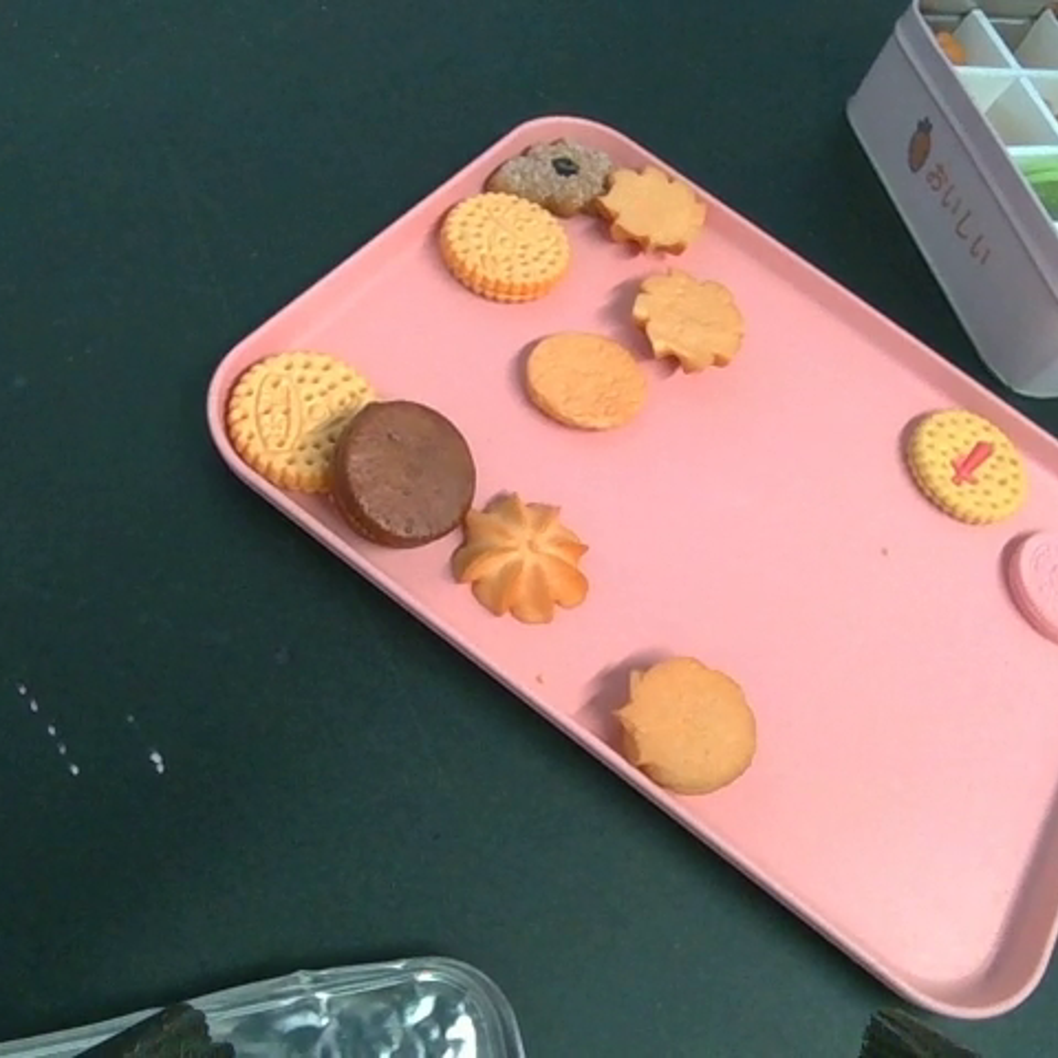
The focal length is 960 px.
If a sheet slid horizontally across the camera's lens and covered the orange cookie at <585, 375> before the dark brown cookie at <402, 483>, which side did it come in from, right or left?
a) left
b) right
b
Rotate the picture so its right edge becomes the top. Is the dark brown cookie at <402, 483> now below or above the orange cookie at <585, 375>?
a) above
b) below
b
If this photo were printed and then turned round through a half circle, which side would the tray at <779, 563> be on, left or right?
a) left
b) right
a
